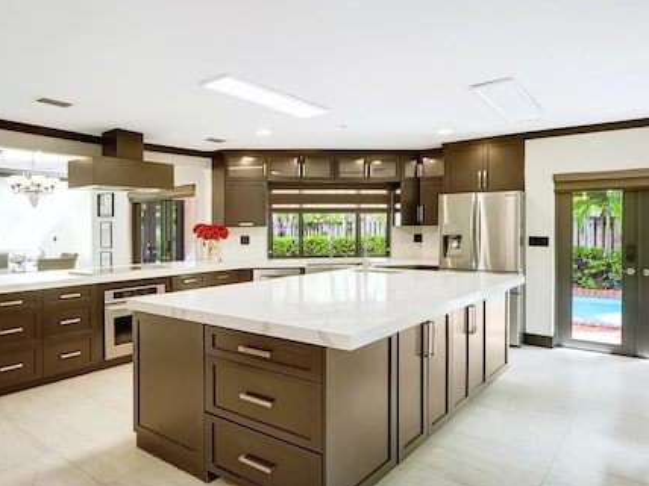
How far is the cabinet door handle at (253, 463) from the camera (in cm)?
218.7
